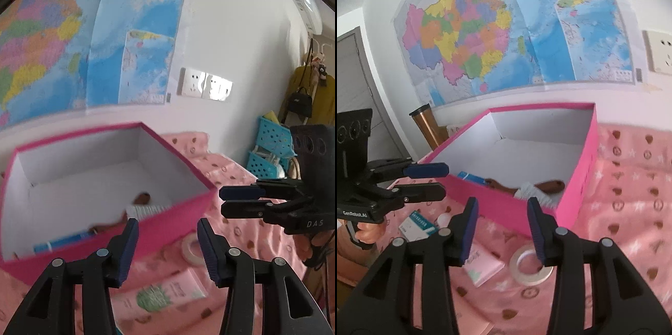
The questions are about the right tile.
Camera distance of the pink box at pixel (573, 185)?
(A) 16cm (B) 7cm
A
Is the gap between the camera and the white carton at pixel (418, 227) smaller than 10cm?
(A) No (B) Yes
A
Which sits closer to the camera, the spot at pixel (531, 36) or the spot at pixel (528, 229), in this frame?
(A) the spot at pixel (528, 229) (B) the spot at pixel (531, 36)
A
Is it the case that the spot at pixel (531, 83) lies farther from the camera than the tape roll at pixel (531, 265)?
(A) No (B) Yes
B
Tell me how much more distant the spot at pixel (427, 70) is than the pink packet at pixel (482, 265).
(A) 54cm (B) 21cm (C) 34cm
C
